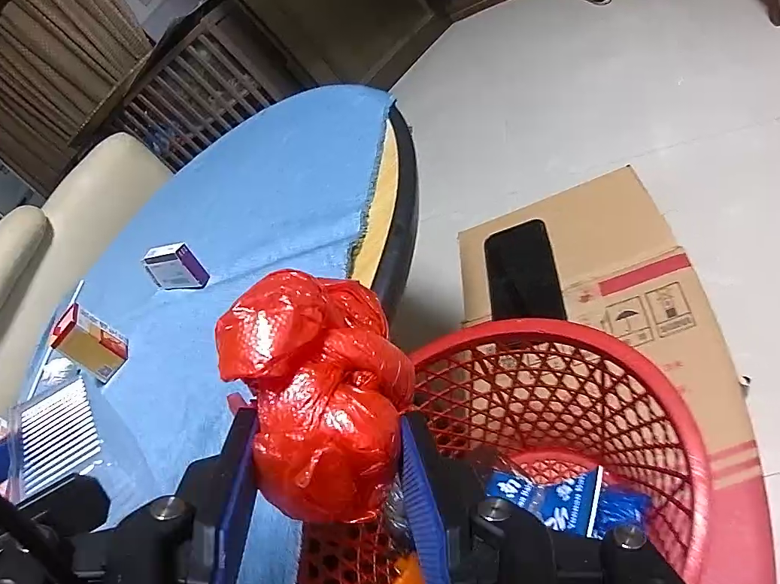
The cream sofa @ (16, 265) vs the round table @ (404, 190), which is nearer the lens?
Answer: the round table
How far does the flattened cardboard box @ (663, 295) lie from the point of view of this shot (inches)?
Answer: 12.9 inches
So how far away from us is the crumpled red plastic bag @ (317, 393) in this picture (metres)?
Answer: 0.111 metres
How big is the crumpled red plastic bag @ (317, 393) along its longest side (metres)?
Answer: 0.071 metres
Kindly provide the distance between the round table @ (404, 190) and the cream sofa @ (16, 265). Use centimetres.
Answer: 89.8 centimetres
